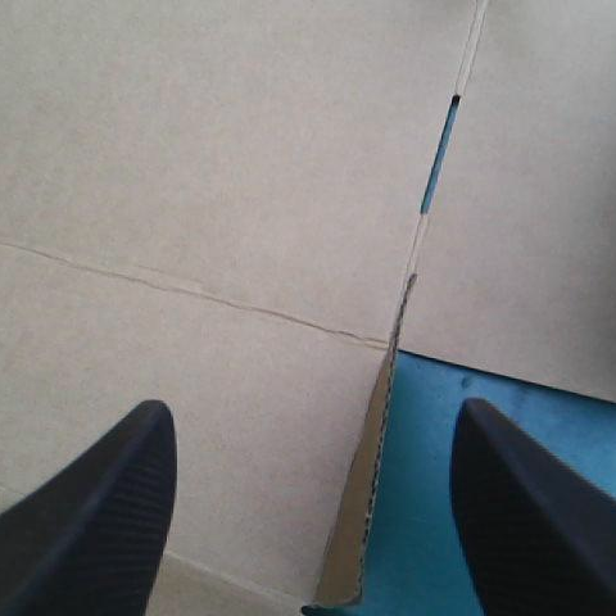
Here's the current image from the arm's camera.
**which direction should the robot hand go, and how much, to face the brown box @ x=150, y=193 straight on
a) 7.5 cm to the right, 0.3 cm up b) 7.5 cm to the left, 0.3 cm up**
b) 7.5 cm to the left, 0.3 cm up

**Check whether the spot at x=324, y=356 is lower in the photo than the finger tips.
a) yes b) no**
b) no

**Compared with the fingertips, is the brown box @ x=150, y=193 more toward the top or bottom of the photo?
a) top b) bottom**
a) top

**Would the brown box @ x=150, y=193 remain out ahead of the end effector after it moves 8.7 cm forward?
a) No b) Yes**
b) Yes

